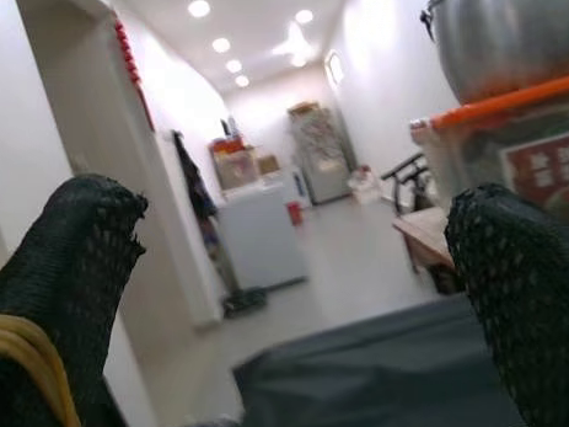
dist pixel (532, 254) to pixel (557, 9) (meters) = 0.970
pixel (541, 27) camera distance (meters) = 0.872
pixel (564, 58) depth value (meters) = 0.880
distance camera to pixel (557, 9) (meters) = 0.868
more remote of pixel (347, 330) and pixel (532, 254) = pixel (347, 330)
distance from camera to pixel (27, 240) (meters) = 0.072
